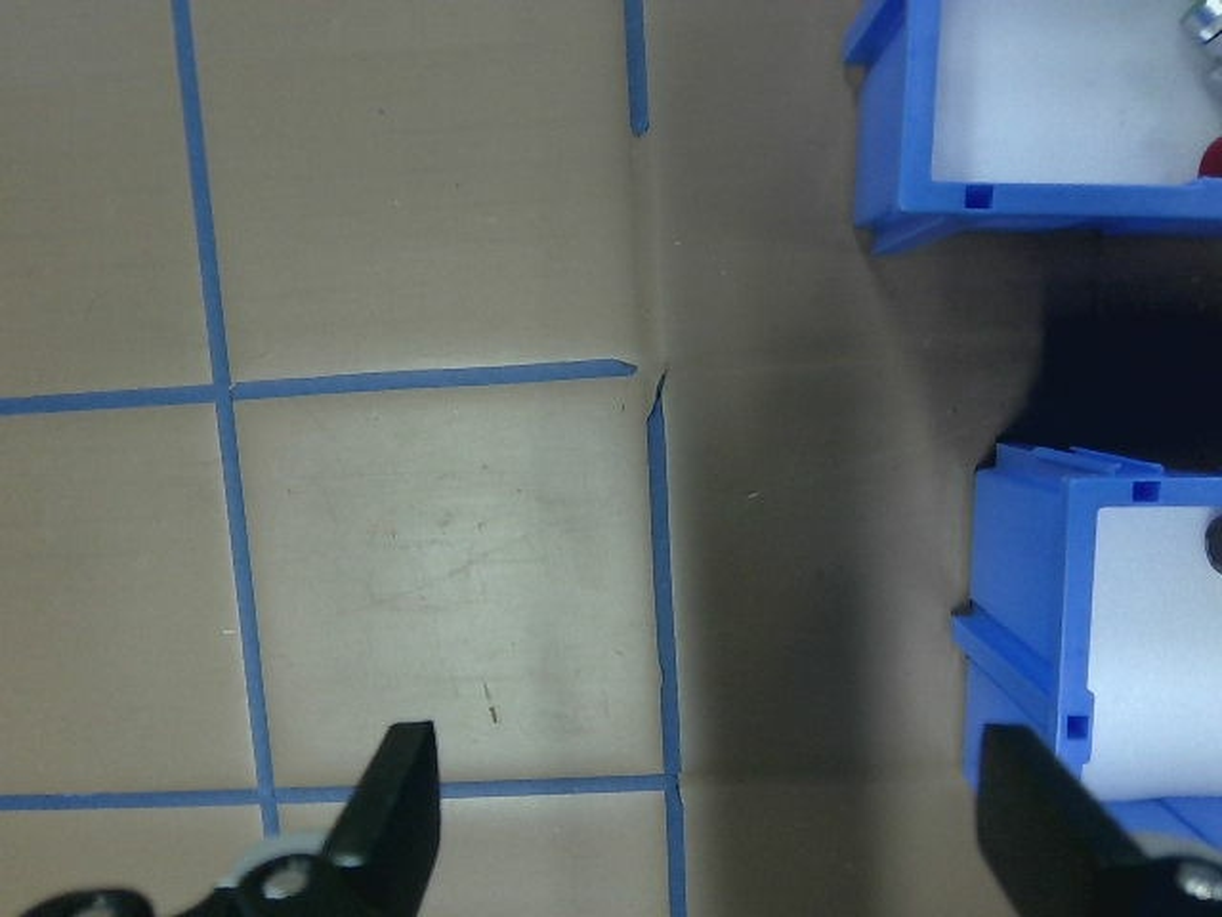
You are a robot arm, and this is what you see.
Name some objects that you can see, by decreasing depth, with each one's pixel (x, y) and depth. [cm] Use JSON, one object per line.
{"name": "blue plastic bin", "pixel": [1024, 635], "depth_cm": 41.3}
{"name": "blue plastic bin", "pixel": [898, 197], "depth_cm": 33.4}

